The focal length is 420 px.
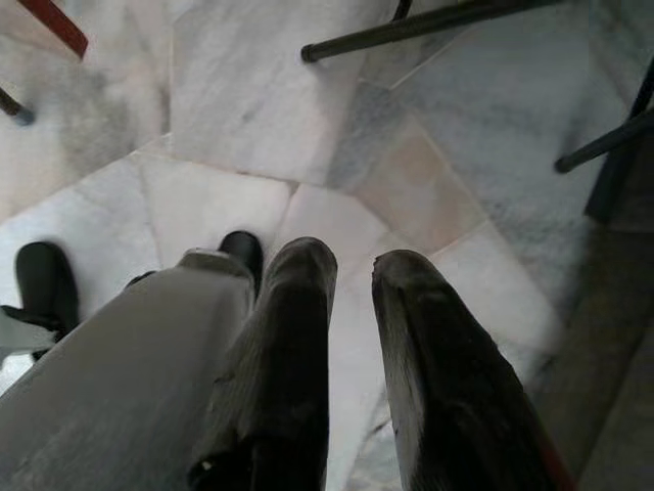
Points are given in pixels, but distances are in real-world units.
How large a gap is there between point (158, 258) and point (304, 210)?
0.234 m

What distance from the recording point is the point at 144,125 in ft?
2.020

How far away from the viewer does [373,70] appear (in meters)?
0.635

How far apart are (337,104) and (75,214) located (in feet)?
1.409

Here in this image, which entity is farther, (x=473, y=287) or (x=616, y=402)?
(x=473, y=287)

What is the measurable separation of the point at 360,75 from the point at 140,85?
0.330 metres

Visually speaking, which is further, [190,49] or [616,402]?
[190,49]

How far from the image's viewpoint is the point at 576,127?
666 millimetres

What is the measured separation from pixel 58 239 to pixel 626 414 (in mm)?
776

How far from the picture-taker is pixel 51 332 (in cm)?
58.0

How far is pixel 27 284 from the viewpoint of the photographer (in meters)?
0.596

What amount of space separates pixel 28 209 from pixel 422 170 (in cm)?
60.0

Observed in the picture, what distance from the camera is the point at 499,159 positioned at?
66.0 cm

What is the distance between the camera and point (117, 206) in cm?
62.1

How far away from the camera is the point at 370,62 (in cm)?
63.3

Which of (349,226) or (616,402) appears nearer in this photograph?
(616,402)

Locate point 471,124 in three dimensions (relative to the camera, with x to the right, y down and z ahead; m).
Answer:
(0.236, -0.185, 0.653)

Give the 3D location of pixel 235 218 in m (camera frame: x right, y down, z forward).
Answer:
(-0.136, -0.034, 0.636)

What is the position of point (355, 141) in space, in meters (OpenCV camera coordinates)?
(0.049, -0.154, 0.641)

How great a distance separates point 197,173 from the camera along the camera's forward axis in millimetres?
626

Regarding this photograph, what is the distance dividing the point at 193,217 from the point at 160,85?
0.201 m
